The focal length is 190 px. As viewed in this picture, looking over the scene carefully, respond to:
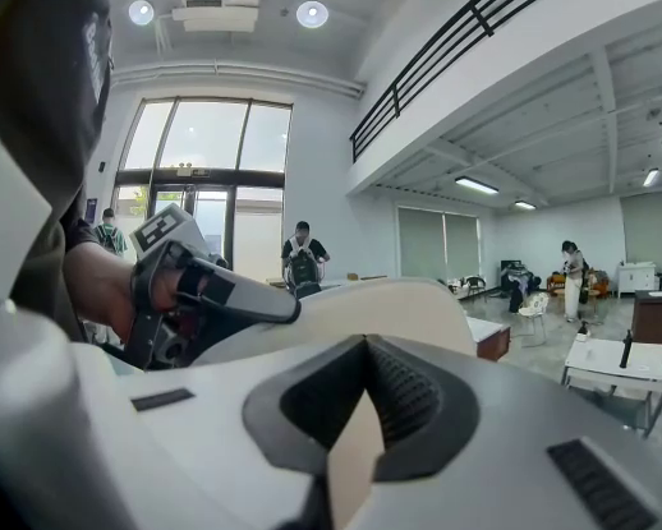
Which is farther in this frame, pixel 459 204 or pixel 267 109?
pixel 459 204

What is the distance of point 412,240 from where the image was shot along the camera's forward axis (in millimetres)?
4133

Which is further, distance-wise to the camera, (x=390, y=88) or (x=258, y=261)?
(x=258, y=261)

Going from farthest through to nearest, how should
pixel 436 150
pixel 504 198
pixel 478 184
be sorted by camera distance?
pixel 504 198
pixel 478 184
pixel 436 150

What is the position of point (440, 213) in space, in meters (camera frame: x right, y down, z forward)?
(2.826, -1.295, 4.380)

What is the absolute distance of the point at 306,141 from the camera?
3233 millimetres

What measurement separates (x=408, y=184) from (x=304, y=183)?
2.08 m

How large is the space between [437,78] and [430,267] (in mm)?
3915

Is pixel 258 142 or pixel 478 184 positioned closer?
pixel 478 184

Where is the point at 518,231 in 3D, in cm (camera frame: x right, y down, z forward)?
(544.2, -81.7, 402.2)

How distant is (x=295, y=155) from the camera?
126.41 inches

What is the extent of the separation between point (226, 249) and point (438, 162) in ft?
12.49

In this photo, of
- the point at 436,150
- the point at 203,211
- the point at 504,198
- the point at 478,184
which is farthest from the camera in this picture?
the point at 504,198

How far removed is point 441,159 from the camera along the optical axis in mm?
2300

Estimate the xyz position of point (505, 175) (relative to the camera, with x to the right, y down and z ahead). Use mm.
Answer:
(3118, -1556, 2382)

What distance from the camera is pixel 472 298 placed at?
4.63 metres

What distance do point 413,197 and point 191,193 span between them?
456.8cm

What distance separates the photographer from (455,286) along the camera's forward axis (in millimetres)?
4207

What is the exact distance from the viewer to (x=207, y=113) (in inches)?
115.54

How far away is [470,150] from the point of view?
192.8 cm

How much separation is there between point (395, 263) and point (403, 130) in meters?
2.71

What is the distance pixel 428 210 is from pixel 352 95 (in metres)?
3.28

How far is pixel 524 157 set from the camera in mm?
1768
